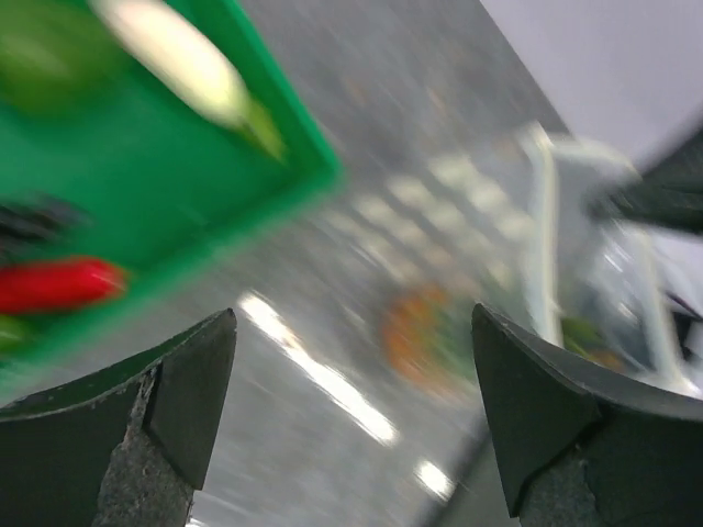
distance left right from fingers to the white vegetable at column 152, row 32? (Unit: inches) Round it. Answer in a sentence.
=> The lateral shift required before the jaws line up with the white vegetable at column 152, row 32 is 6 in to the left.
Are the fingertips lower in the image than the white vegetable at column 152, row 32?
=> Yes.
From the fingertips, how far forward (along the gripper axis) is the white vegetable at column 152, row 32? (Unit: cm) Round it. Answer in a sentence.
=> Looking down the gripper's axis, the fingertips are behind the white vegetable at column 152, row 32 by 26 cm.
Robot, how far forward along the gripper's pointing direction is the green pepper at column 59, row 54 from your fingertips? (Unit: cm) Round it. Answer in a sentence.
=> The along-axis distance from the fingertips to the green pepper at column 59, row 54 works out to 22 cm.
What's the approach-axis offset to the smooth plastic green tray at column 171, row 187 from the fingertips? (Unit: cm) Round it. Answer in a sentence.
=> Moving straight along its axis, the tool tip reaches the level of the smooth plastic green tray at column 171, row 187 after 20 cm.
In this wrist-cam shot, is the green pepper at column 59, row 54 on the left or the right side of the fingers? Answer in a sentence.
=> With respect to the fingers, the green pepper at column 59, row 54 is located on the left.
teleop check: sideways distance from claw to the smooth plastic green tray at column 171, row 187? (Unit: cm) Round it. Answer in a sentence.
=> Laterally, the smooth plastic green tray at column 171, row 187 lies away from the gripper tips by 16 cm to the left.
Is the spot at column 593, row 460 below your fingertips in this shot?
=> Yes.
